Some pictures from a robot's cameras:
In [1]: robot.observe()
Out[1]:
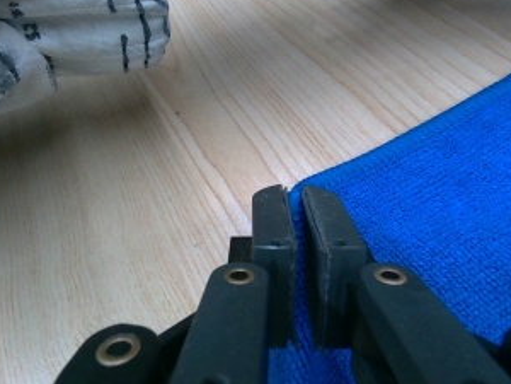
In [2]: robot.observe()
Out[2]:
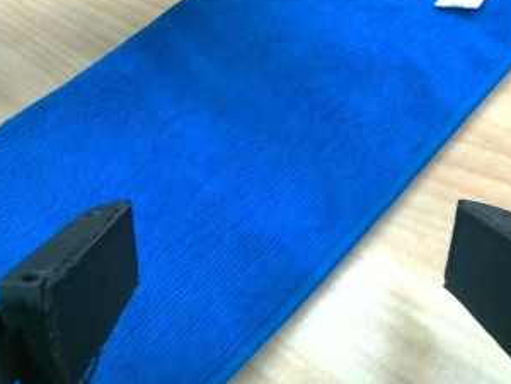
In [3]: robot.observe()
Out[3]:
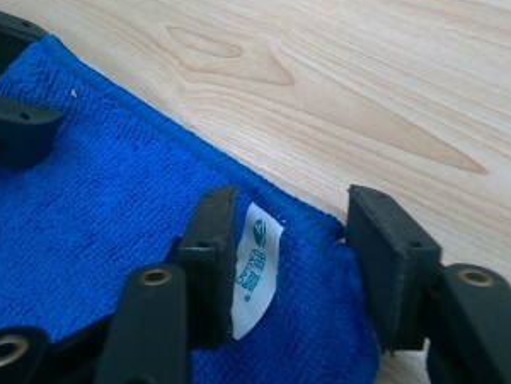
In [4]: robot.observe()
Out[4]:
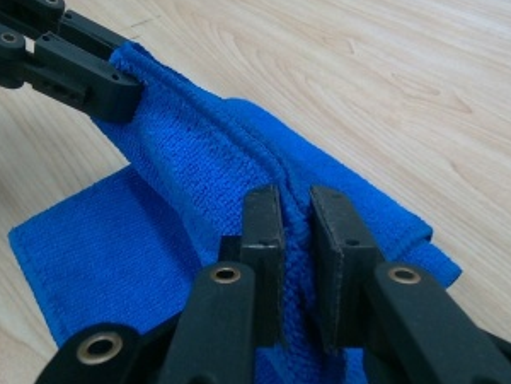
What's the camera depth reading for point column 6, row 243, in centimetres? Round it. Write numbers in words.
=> Nineteen centimetres
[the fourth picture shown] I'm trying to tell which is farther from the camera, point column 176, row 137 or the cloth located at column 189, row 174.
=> Point column 176, row 137
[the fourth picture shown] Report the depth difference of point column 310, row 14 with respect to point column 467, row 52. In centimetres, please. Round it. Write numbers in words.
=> Five centimetres
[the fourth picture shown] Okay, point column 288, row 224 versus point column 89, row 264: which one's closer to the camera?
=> Point column 288, row 224
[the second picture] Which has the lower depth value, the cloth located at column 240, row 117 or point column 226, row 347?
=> Point column 226, row 347
